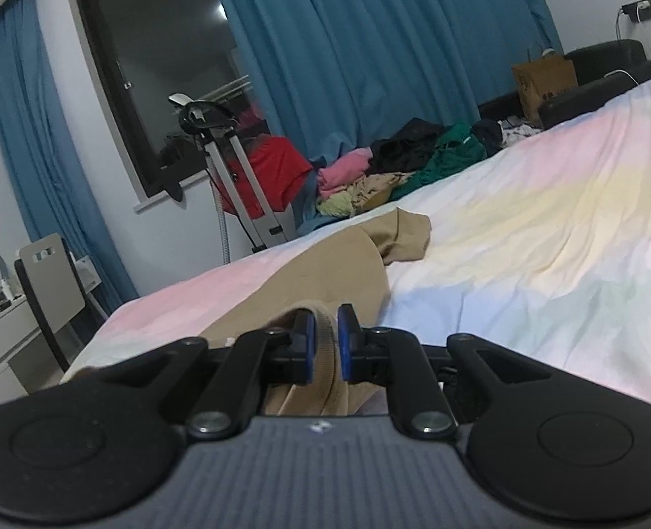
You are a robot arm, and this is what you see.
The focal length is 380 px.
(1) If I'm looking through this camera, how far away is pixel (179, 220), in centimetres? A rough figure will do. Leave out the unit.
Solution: 178
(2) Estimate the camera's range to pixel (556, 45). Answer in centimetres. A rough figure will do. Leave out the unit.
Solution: 145
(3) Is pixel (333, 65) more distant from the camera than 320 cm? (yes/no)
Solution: no
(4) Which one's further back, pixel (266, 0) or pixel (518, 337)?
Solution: pixel (266, 0)
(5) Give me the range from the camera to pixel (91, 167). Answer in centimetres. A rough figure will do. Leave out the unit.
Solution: 167
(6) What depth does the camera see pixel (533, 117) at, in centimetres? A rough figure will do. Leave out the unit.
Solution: 140
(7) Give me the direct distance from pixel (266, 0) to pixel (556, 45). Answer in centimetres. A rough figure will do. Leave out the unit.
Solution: 150
